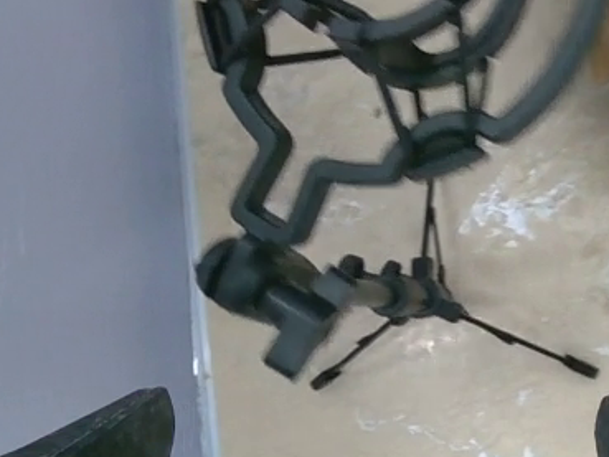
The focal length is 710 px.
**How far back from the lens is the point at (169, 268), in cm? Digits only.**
54.1

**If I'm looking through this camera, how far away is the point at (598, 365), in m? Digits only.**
0.424

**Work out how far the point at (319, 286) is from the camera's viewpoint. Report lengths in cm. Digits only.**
17.1

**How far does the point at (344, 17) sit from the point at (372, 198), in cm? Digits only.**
34.3

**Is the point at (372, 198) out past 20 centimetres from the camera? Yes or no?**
yes

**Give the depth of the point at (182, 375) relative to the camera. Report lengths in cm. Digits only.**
52.6

